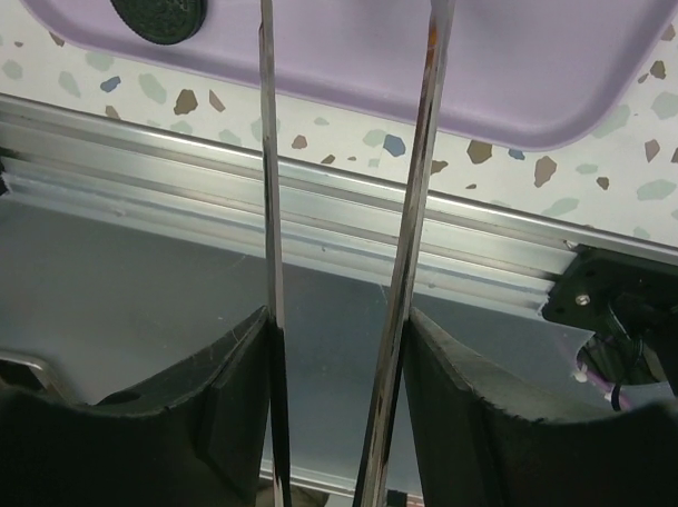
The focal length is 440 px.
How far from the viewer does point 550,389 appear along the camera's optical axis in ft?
1.301

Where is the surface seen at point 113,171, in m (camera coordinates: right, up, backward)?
(-0.158, 0.057, -0.307)

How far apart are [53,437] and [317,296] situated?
1.054ft

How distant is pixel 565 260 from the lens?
0.983 ft

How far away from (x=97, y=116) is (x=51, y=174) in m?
0.072

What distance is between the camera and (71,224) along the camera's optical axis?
348 millimetres

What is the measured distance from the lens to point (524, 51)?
21.3cm

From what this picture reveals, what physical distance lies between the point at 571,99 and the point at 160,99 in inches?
9.12

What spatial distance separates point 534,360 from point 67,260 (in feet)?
1.362

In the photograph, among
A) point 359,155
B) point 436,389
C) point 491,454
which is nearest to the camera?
point 491,454

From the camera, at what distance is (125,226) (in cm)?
34.0

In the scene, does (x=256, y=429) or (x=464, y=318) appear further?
(x=464, y=318)

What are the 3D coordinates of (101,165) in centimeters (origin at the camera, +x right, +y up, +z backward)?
(-16.5, 6.1, -30.5)

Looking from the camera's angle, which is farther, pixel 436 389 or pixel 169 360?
pixel 169 360

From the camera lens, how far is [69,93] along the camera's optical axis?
273 millimetres

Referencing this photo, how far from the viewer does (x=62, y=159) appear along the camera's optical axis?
30.8cm

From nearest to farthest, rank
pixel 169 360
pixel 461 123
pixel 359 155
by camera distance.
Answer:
pixel 461 123
pixel 359 155
pixel 169 360

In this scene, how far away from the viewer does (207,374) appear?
87 millimetres

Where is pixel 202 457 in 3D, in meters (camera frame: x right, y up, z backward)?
(-0.022, -0.033, -0.069)

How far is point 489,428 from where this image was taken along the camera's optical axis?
6.4 cm

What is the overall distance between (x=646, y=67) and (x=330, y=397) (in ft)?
1.274

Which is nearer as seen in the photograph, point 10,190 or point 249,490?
point 249,490

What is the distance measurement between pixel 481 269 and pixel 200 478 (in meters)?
0.278
